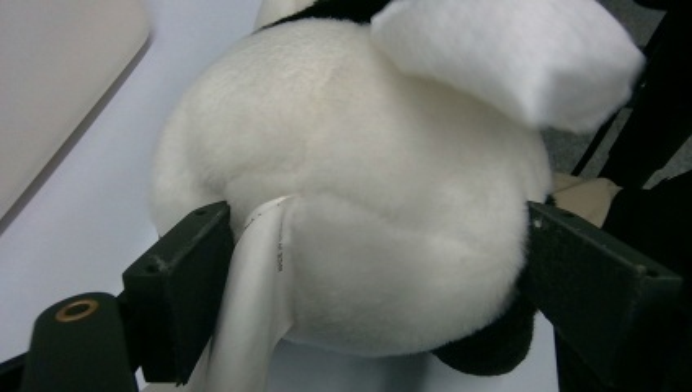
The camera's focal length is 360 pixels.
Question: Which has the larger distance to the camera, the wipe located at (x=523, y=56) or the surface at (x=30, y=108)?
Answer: surface at (x=30, y=108)

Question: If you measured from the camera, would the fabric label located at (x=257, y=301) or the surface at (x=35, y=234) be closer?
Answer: fabric label located at (x=257, y=301)

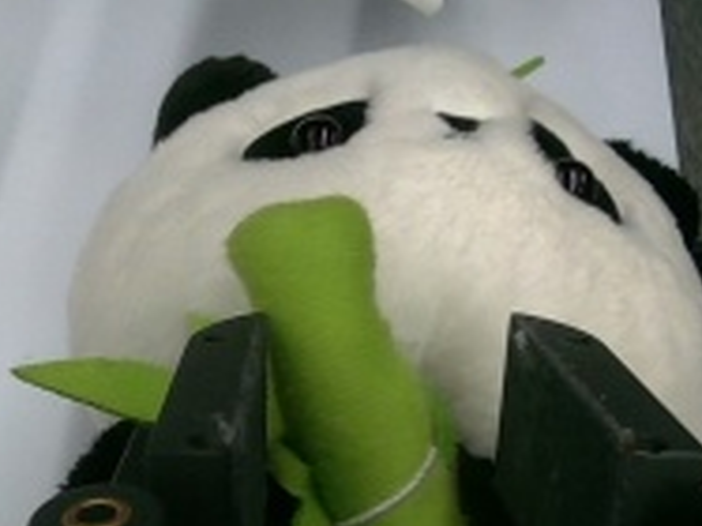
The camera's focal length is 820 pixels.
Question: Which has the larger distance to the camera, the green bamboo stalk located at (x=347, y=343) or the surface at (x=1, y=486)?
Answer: surface at (x=1, y=486)

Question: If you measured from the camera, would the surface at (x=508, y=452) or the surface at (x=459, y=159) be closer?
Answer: surface at (x=508, y=452)

